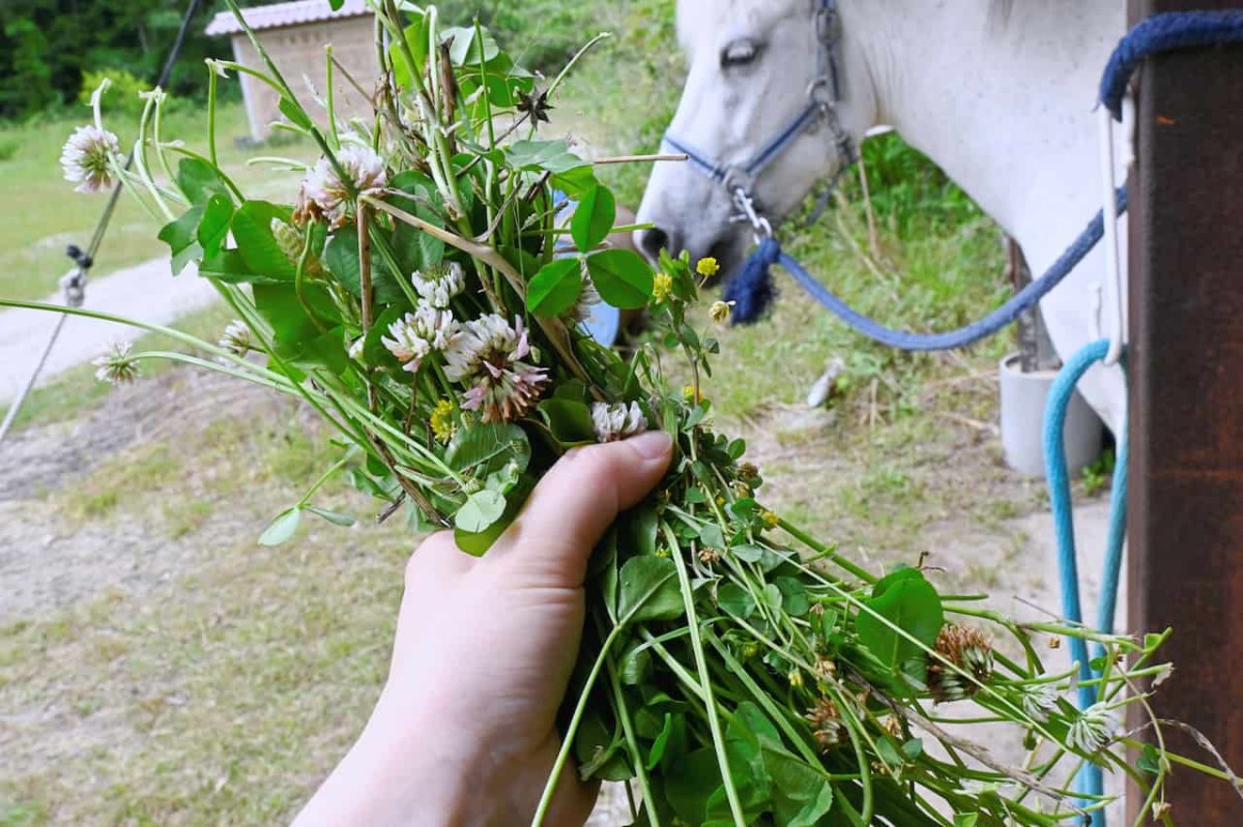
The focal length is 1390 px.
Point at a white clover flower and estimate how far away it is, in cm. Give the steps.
Pixel: (493, 367)
Edges: (470, 321), (518, 416)
Span in the image = √((518 - 470)² + (416 - 321)²) = 106 px
Physical span ≈ 2.5 cm
Depth = focal length × physical span / span in the image = 1390 × 2.5 / 106 = 32.8 cm
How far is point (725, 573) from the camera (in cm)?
32.6
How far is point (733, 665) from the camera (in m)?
0.314
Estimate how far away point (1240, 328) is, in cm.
36.5
